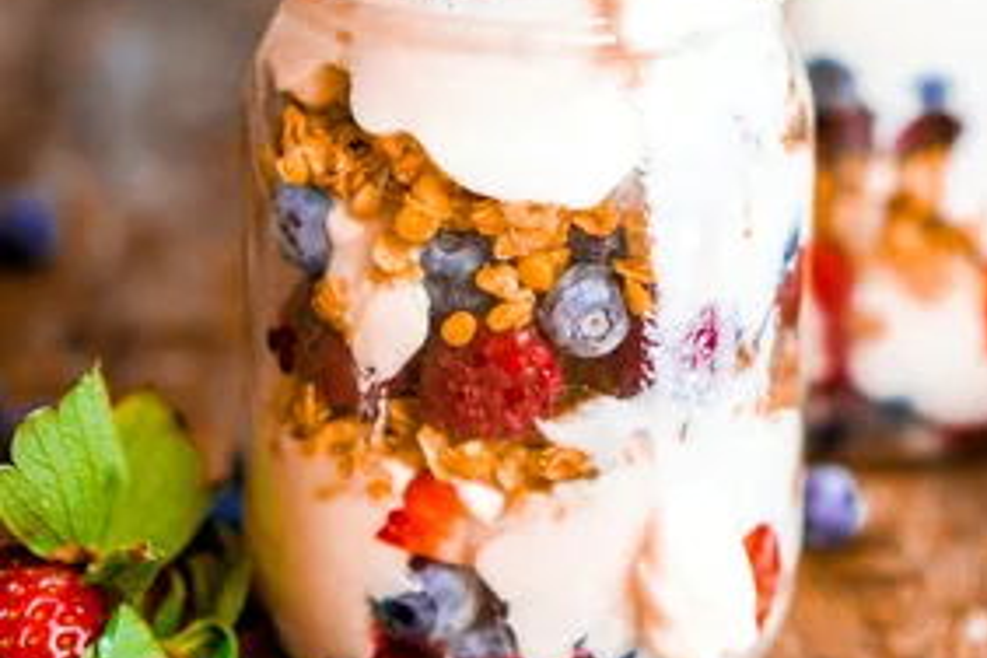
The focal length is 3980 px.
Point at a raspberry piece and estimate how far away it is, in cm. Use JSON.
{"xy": [491, 386], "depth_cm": 51.0}
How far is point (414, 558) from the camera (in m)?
0.523
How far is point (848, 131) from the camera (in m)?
0.604
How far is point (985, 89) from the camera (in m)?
0.606
